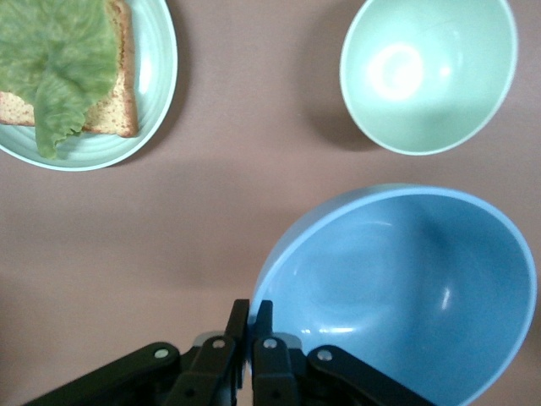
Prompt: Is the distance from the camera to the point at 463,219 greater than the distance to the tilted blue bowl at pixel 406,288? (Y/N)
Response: N.

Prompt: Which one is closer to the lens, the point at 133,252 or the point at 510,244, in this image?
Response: The point at 510,244.

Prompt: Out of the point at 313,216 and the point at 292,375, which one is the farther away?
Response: The point at 313,216.

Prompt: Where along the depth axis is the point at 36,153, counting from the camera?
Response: 29.6 cm.

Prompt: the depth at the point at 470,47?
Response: 27.0 cm.

